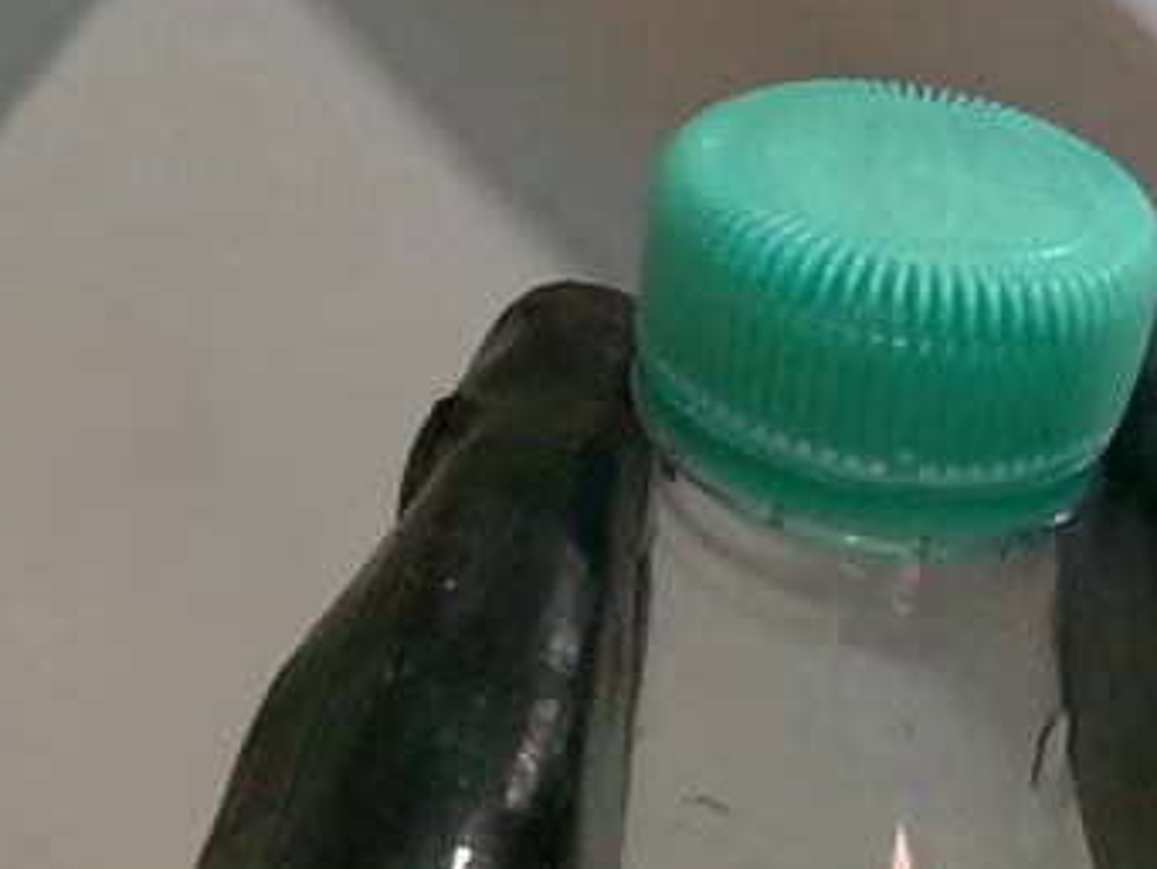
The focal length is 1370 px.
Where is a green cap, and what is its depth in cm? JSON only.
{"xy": [900, 300], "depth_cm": 7.0}
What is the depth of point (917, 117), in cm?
8.9
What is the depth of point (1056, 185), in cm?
8.3
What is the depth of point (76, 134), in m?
0.243
